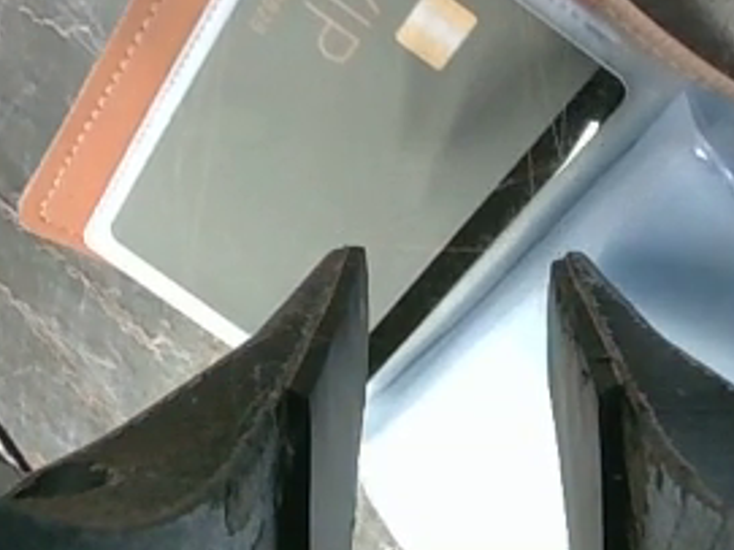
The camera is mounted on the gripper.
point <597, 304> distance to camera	11.8 cm
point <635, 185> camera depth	14.7 cm
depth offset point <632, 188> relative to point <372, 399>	-4.6 cm
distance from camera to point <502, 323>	16.8 cm
